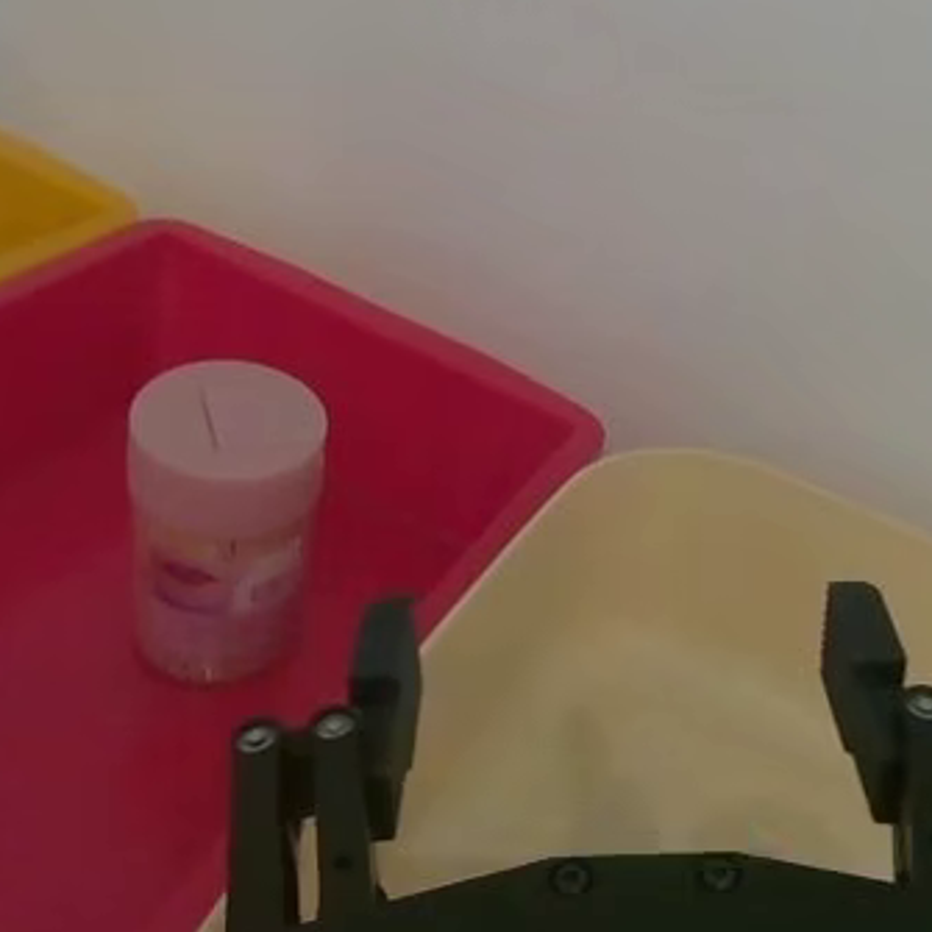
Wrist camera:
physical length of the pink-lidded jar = 8.8 centimetres.
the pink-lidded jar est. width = 4.2 centimetres.
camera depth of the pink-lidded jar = 27.2 centimetres.
